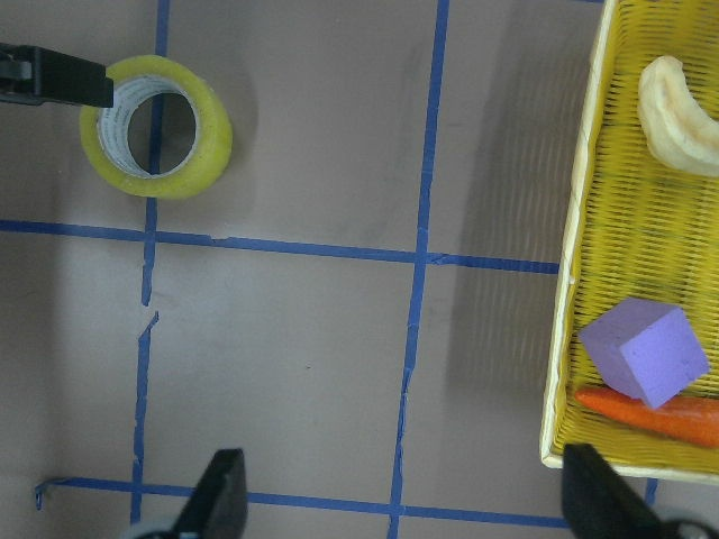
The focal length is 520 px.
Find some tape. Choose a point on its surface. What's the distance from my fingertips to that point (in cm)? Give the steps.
Where the fingertips would meet: at (400, 457), depth ~ 16.0 cm
Tape: at (140, 78), depth ~ 41.7 cm
Forward = object depth - fingertip depth = 41.7 - 16.0 = 25.7 cm
Right of the fingertips ~ -18.8 cm
Down from the fingertips ~ -21.1 cm
Total distance = sqrt(forward**2 + right**2 + down**2) = sqrt(25.7**2 + (-18.8)**2 + (-21.1)**2) = 38.2 cm
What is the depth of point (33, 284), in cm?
47.9
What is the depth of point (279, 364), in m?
0.48
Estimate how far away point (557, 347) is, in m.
0.40
